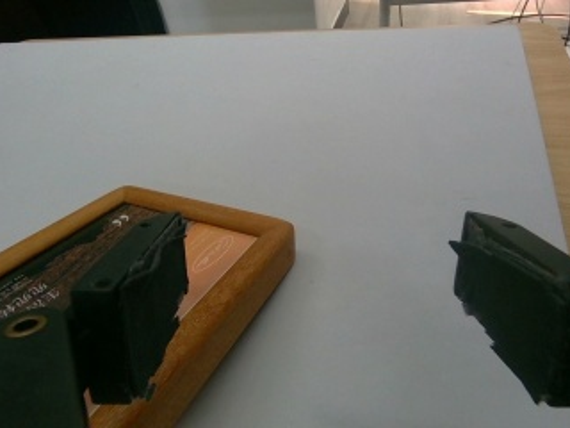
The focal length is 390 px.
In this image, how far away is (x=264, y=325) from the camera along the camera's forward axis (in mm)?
182

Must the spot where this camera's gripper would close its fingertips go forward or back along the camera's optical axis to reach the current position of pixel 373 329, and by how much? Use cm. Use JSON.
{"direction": "forward", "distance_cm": 6.1}

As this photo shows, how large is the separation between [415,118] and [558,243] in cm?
13.3

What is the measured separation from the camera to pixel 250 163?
0.902 feet

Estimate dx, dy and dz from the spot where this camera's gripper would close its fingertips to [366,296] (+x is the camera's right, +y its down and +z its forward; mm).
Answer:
(29, 33, 73)

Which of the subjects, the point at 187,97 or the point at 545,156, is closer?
the point at 545,156

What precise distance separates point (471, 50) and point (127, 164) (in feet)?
1.04

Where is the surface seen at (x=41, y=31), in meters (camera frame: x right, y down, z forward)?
(-0.898, -0.675, 1.423)

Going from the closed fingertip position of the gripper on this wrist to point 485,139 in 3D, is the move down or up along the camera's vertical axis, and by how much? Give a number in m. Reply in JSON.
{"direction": "up", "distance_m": 0.056}

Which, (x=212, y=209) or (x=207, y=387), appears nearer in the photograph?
(x=207, y=387)

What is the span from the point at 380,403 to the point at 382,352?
22 millimetres

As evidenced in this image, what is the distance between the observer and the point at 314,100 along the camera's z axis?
0.33m

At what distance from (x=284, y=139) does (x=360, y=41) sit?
0.18 meters

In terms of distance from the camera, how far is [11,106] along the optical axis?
409 millimetres

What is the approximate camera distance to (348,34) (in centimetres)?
41.9

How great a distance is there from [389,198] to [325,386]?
116mm

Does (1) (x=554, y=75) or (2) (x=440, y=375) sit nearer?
(2) (x=440, y=375)

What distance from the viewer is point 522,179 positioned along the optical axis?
227 mm

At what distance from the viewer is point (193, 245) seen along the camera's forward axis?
0.634ft

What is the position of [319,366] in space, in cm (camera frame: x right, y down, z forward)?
(1.5, 6.5, 16.5)

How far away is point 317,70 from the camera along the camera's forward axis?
0.36 m

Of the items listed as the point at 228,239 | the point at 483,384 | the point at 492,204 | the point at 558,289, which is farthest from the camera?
the point at 492,204

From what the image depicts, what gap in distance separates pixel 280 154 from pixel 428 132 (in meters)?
0.10

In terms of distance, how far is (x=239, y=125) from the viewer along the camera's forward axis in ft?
1.03

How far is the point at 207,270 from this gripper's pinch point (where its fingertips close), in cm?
8.2

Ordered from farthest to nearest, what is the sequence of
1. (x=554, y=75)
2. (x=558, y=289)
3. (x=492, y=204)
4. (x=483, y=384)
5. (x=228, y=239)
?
(x=554, y=75) → (x=492, y=204) → (x=228, y=239) → (x=483, y=384) → (x=558, y=289)

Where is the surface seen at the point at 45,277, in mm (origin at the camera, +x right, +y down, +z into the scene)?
(-107, 28, 173)
